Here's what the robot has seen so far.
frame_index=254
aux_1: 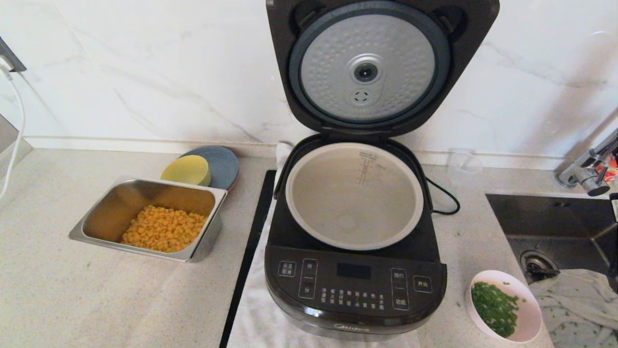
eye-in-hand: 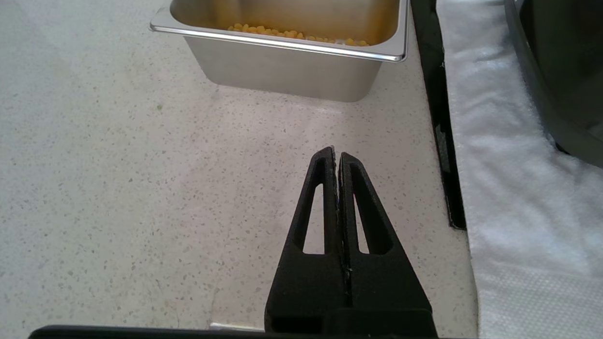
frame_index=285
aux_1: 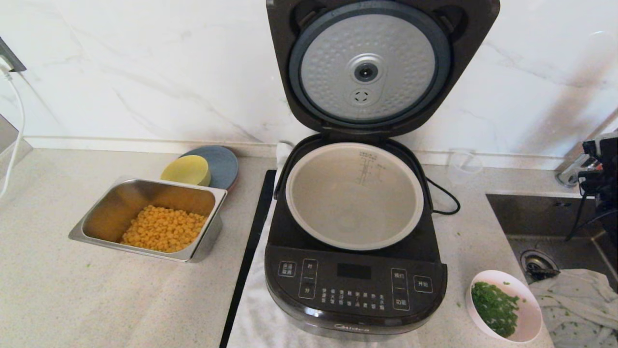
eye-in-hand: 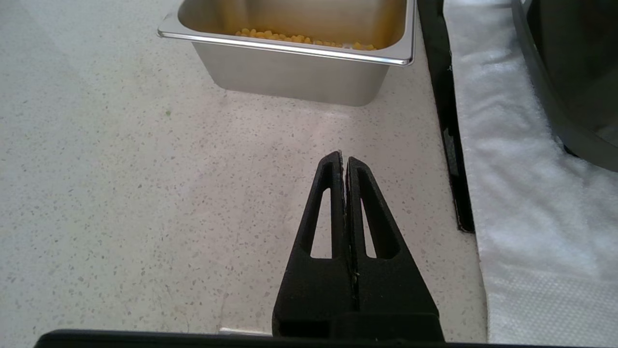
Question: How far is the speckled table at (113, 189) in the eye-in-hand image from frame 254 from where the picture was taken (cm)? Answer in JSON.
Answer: {"result_cm": 30.1}

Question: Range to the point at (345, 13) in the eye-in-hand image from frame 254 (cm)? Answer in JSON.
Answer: {"result_cm": 39.5}

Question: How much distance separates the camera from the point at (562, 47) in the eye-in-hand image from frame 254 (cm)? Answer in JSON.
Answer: {"result_cm": 27.8}

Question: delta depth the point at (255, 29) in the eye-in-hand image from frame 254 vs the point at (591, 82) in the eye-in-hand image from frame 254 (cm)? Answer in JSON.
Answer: {"result_cm": 17.0}

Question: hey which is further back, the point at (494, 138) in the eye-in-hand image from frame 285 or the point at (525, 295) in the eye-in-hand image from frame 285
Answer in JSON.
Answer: {"result": "point at (494, 138) in the eye-in-hand image from frame 285"}

